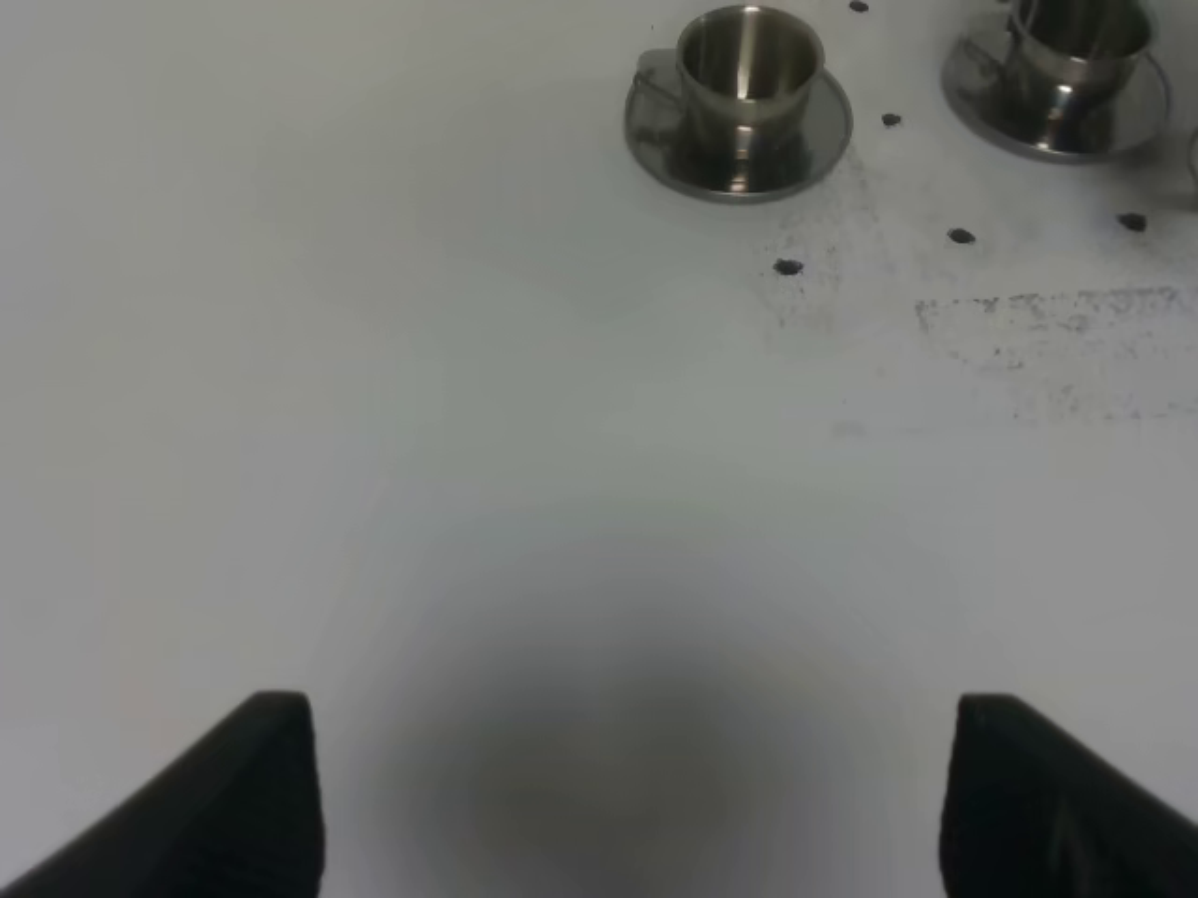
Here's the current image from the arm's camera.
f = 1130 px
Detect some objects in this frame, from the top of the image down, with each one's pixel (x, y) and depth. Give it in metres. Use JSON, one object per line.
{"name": "metal cup", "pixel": [1067, 58], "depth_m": 0.437}
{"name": "metal cup", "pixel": [747, 73], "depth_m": 0.453}
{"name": "metal saucer", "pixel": [972, 86], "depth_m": 0.471}
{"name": "metal saucer", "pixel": [824, 130], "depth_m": 0.457}

